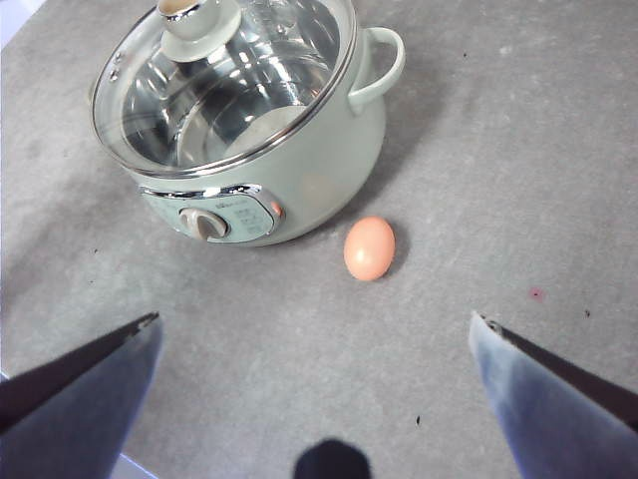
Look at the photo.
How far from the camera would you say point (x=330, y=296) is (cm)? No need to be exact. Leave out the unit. 40
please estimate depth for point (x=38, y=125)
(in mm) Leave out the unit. 646
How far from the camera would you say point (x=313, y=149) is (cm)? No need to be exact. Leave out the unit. 34
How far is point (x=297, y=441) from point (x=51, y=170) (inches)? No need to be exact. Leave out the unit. 19
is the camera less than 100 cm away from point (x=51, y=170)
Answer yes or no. yes
